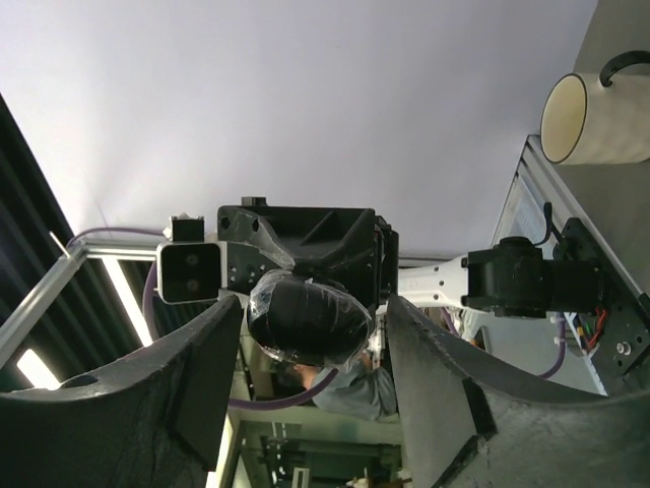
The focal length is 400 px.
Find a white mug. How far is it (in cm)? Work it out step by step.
Pixel: (594, 116)
Edge pixels: (595, 73), (595, 164)
Size in the image = 164 - 73 = 91 px
Physical size ~ 8.6 cm
Depth = focal length * physical size / size in the image = 400 * 8.6 / 91 = 37.8 cm
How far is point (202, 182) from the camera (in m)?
0.768
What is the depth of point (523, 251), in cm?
43.2
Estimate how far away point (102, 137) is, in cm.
71.7
